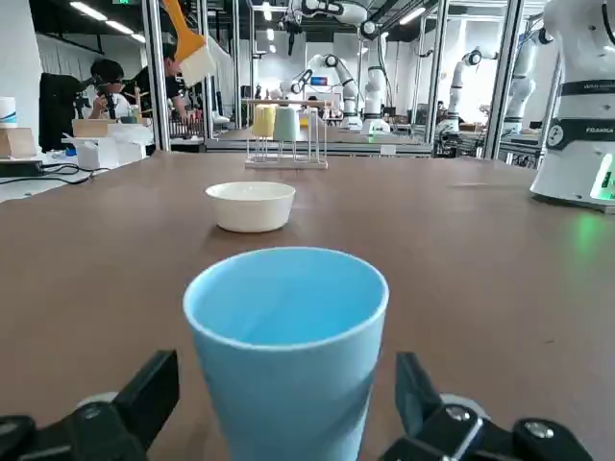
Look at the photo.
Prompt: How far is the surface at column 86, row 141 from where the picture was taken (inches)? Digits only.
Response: 39.6

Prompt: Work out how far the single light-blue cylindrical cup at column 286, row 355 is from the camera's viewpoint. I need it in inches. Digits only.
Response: 4.4

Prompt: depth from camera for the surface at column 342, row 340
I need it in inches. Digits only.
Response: 4.6

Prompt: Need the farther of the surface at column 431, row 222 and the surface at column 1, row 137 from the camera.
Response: surface at column 1, row 137

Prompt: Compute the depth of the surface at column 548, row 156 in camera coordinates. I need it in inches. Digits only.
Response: 27.3

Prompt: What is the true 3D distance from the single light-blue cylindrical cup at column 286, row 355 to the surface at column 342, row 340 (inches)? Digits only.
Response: 0.7

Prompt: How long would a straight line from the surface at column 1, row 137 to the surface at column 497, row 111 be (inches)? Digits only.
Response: 64.4

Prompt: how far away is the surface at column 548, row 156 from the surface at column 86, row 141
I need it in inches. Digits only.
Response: 43.6

